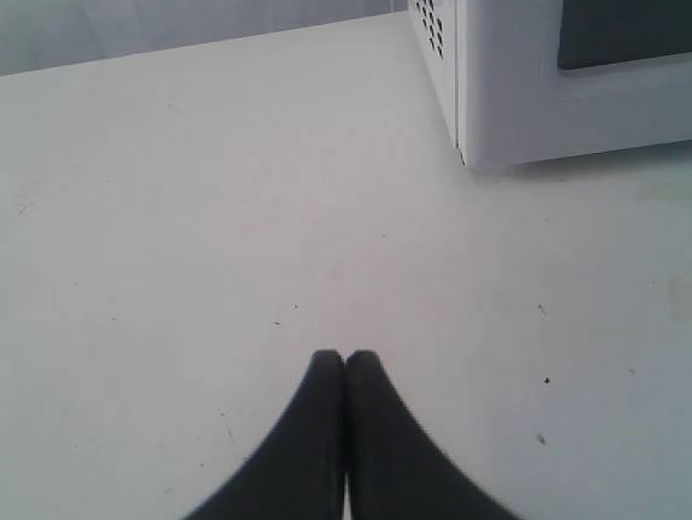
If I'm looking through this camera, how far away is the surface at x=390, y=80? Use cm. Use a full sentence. The surface at x=390, y=80 appears at a camera distance of 58.7 centimetres.
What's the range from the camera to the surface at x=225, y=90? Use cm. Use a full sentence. Looking through the camera, the surface at x=225, y=90 is about 61.5 centimetres away.
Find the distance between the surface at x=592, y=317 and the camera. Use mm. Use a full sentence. Looking through the camera, the surface at x=592, y=317 is about 332 millimetres away.
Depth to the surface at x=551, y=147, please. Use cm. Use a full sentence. The estimated depth of the surface at x=551, y=147 from the camera is 41.7 centimetres.
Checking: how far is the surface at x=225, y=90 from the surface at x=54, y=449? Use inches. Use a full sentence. The surface at x=225, y=90 and the surface at x=54, y=449 are 16.3 inches apart.
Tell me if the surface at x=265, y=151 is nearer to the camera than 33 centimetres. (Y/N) N
